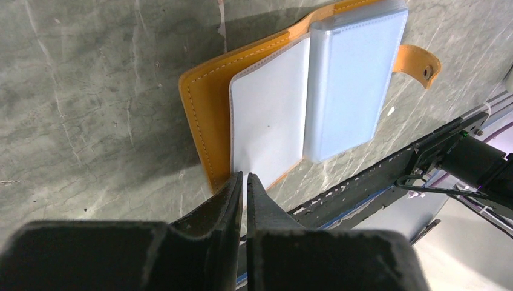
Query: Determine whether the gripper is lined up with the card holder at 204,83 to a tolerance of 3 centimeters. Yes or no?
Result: no
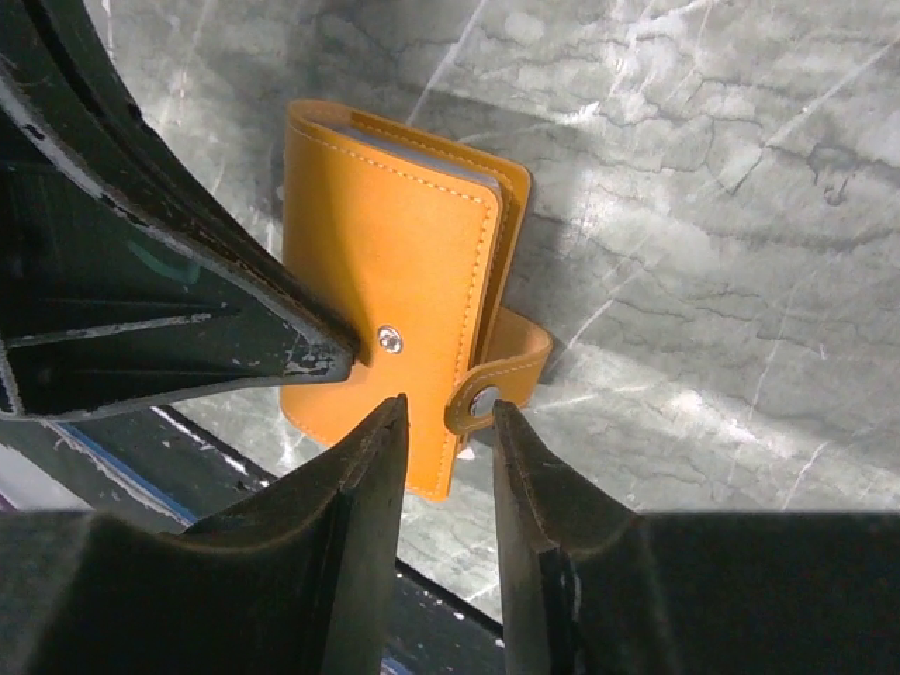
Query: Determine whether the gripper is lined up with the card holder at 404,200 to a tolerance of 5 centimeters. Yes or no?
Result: yes
